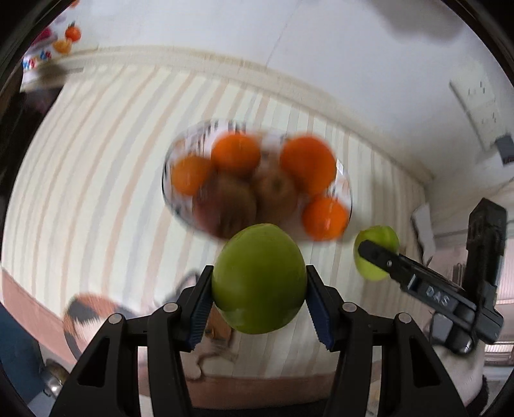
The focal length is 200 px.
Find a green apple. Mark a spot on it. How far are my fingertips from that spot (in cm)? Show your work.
Where the fingertips would meet: at (258, 269), depth ≈ 13.1 cm
Green apple: at (259, 278), depth ≈ 8.9 cm
Ahead = object depth - fingertip depth = 8.9 - 13.1 = -4.2 cm
Right of the fingertips ≈ 0.1 cm
Down from the fingertips ≈ -0.6 cm
Distance = √(ahead² + right² + down²) = √((-4.2)² + 0.1² + (-0.6)²) = 4.2 cm
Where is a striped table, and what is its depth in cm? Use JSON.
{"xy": [96, 154], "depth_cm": 21.1}
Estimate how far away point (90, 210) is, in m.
0.20
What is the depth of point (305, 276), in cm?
10.2
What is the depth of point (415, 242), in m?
0.38
